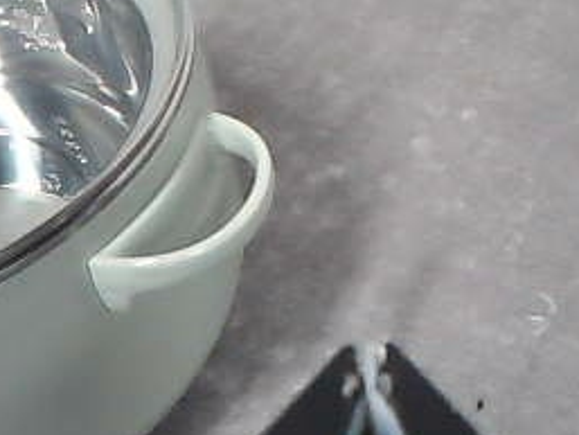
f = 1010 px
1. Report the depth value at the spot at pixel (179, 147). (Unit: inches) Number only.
12.9
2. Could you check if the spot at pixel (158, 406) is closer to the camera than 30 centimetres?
no
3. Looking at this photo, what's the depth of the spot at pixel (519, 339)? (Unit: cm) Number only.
41.3
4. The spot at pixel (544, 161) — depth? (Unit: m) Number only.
0.477
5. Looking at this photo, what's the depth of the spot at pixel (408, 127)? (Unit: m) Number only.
0.502
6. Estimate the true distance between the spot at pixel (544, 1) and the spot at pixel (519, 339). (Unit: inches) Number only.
9.0
